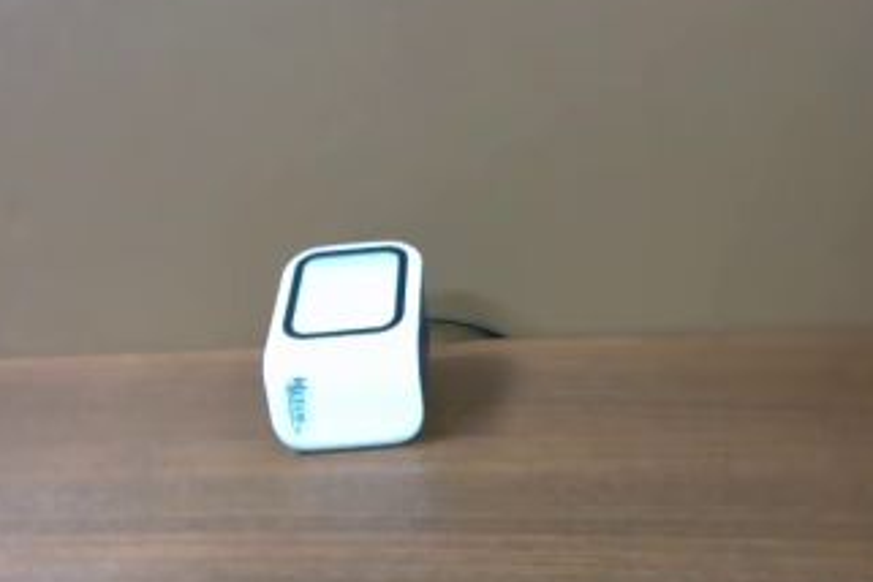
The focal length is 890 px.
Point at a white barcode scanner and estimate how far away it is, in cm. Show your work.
Position in the image: (352, 346)
Endpoints: (265, 346), (425, 346)
Span in the image = 425 - 265 = 160 px
Real span ~ 9.4 cm
Depth = focal length * real span / span in the image = 890 * 9.4 / 160 = 52.3 cm
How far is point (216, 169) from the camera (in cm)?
61.1
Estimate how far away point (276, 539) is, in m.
0.44
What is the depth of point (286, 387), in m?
0.50
